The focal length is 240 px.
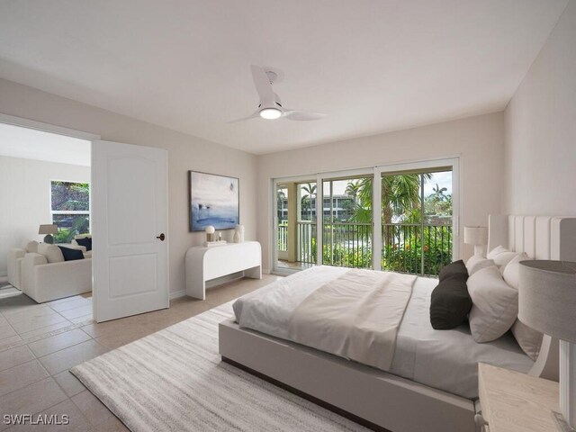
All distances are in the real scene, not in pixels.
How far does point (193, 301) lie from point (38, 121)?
2.79 metres

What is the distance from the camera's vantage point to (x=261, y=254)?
506cm

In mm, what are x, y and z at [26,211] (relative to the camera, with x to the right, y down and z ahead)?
(-5895, -91, 5457)

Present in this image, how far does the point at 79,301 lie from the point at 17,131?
9.27ft

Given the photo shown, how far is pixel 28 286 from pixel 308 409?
15.2ft

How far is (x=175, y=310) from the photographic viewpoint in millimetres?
3307

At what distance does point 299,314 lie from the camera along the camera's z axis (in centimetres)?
175

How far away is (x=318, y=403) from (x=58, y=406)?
1762 mm

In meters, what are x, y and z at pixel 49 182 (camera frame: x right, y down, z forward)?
(-5.70, -0.80, 5.77)

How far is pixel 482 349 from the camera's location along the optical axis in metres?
1.28

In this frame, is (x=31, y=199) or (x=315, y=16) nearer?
(x=315, y=16)

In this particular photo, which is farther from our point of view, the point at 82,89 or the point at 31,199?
the point at 31,199

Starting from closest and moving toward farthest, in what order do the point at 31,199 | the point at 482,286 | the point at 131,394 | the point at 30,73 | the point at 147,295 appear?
the point at 482,286 < the point at 131,394 < the point at 30,73 < the point at 147,295 < the point at 31,199

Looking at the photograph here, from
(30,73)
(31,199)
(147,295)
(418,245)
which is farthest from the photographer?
(31,199)

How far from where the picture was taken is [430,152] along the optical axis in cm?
355

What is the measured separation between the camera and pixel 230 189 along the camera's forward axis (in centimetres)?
470

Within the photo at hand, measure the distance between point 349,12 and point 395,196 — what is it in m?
3.10

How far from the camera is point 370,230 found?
4.45m

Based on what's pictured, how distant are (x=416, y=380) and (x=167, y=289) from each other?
10.4ft

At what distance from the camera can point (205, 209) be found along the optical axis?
4.23 meters

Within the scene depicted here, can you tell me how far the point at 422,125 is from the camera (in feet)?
11.8

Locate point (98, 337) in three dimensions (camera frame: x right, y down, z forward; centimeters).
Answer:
(-199, 127, 254)

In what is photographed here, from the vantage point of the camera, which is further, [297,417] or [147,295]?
[147,295]
